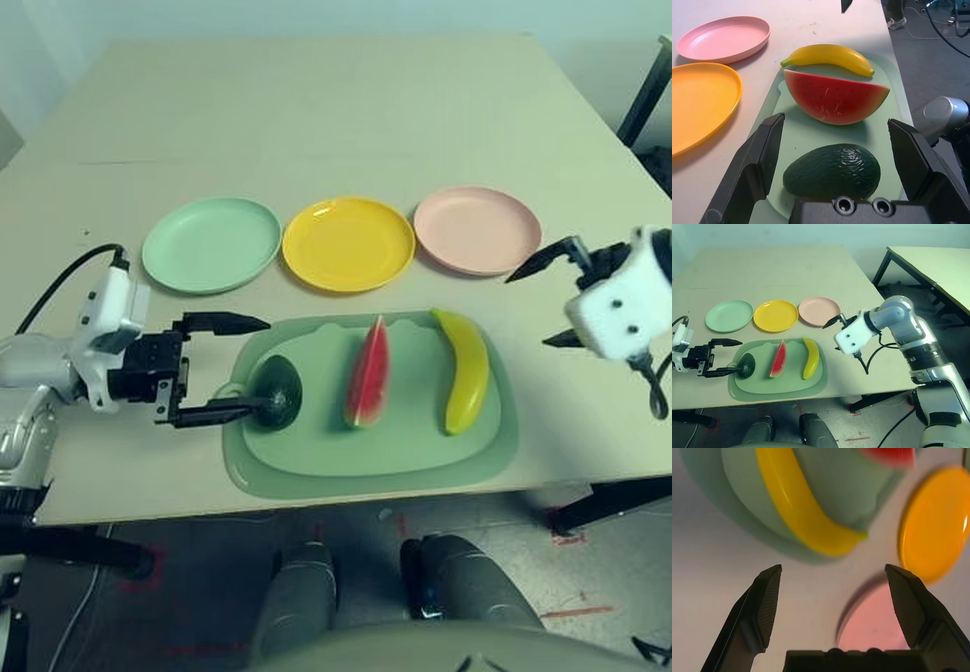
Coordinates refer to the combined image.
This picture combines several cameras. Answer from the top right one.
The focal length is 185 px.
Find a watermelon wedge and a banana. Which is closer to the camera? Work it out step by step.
Watermelon wedge: at (835, 96), depth ≈ 21.9 cm
Banana: at (828, 56), depth ≈ 33.8 cm
Compare the depths: 21.9 < 33.8
Closer: watermelon wedge
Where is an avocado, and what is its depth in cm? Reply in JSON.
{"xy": [832, 170], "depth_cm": 15.2}
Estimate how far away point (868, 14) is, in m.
0.507
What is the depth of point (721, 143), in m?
0.257
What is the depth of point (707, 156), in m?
0.244
